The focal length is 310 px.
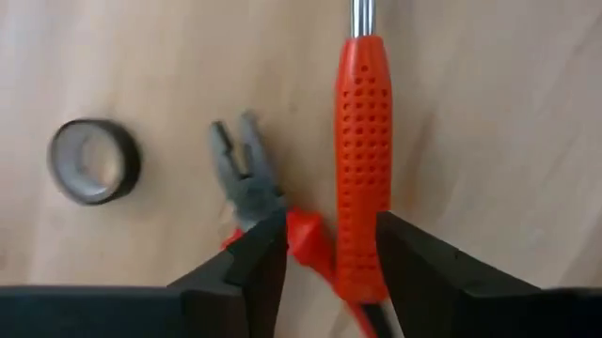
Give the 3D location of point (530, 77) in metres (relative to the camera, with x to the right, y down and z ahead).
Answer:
(0.097, -0.041, 0.130)

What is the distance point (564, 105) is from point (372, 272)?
0.110 m

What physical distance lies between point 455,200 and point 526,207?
0.102 ft

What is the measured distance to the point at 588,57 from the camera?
4.95 inches

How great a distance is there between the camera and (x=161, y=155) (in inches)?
6.14

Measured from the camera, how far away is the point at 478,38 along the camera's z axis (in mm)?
130

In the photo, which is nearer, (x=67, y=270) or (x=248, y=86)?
(x=248, y=86)

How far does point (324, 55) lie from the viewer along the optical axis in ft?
0.456

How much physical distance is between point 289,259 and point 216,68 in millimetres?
101

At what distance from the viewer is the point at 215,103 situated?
5.84 inches

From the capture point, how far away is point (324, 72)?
140mm

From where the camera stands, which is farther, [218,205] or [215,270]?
[218,205]

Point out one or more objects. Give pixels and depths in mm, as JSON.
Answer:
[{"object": "red handle", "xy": [362, 178], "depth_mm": 120}, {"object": "black tape roll", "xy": [95, 162], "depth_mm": 154}]

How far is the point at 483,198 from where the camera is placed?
5.48 inches

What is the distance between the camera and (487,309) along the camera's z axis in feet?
0.166

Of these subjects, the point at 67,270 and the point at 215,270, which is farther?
the point at 67,270

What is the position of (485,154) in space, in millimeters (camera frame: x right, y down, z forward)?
(82, -8, 136)

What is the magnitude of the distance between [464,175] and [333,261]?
0.236 ft
